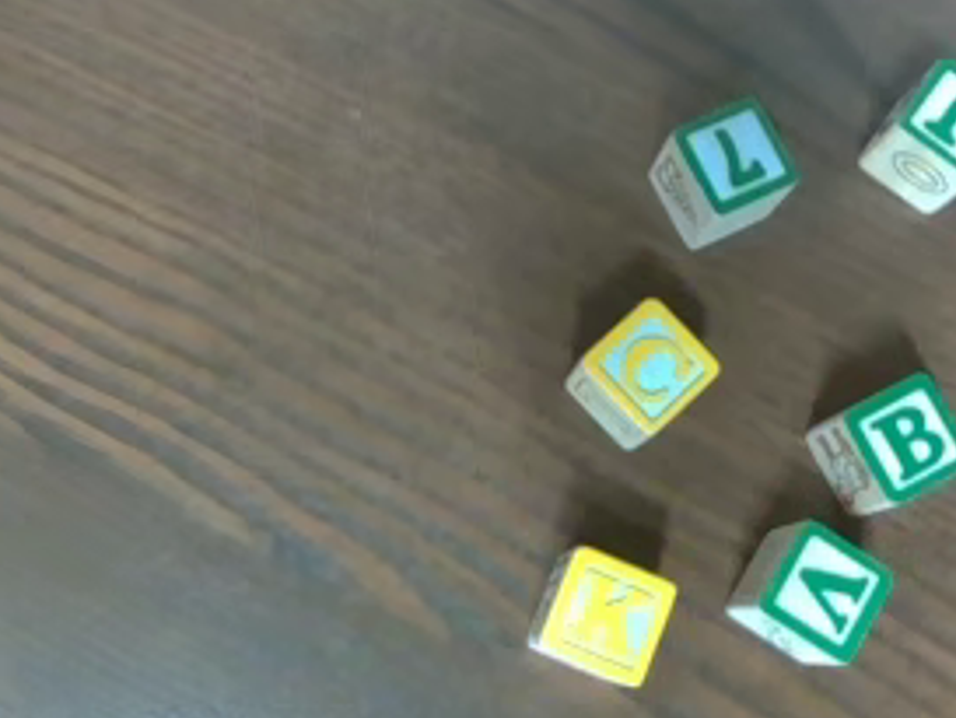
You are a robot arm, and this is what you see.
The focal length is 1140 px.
[request] If the photo is rotated 90 degrees clockwise, which ends up farther right: the yellow cube at <607, 600> or the green-faced cube at <726, 176>?
[reply] The green-faced cube.
[request] Which image direction, right or left, takes a centred tool toward the green-faced cube at <726, 176>?
[reply] Right.
